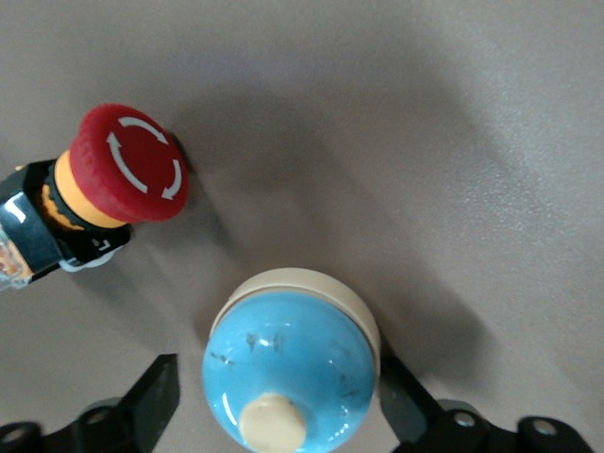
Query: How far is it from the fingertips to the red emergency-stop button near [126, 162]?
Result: roughly 0.107 meters
